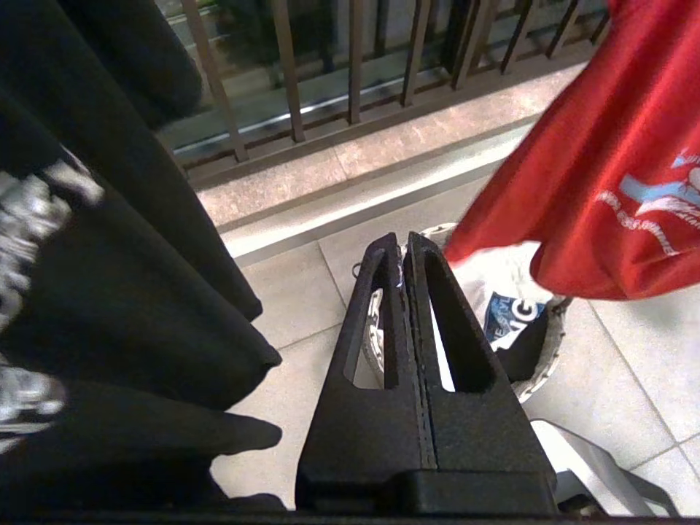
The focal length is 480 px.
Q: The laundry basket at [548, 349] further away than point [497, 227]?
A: Yes.
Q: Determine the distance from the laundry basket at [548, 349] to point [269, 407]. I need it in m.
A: Approximately 0.620 m.
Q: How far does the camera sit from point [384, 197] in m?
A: Approximately 1.195 m.
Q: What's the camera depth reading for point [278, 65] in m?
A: Approximately 0.877 m.
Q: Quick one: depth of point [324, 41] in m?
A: Approximately 0.869 m.
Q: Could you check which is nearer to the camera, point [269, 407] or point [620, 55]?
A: Point [620, 55].
